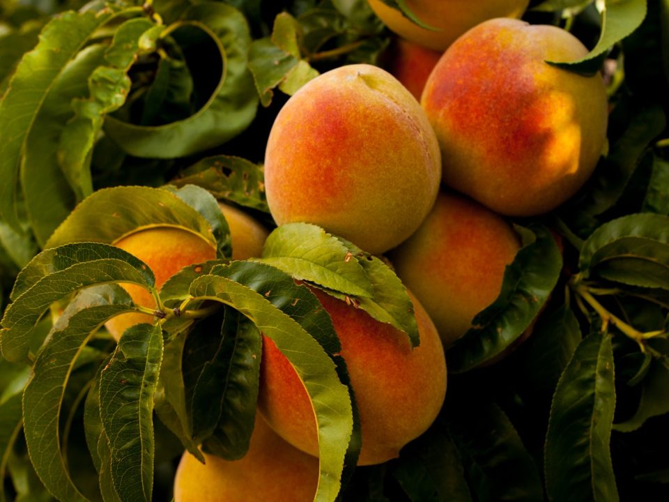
Which has the lower depth value, the green leaf at x=306, y=318 or the spot at pixel x=500, y=64?

I'd say the green leaf at x=306, y=318.

Estimate depth: the sunlit leaf at x=128, y=215.

Looks like 0.375 m.

How far is the peach at x=516, y=116 from where the picture was taken?

I'd say 0.378 m.

If I'm looking through this camera, how far away is the fruit stem at x=610, y=316?

About 0.385 m from the camera.

Compute the depth of the spot at pixel x=662, y=44 in camera coordinates.

Roughly 0.413 m.

What distance is the spot at pixel x=487, y=62 from the camera at?

It's about 0.385 m away.

I'd like the distance from the camera to the spot at pixel x=468, y=50.

Estimated at 0.392 m.

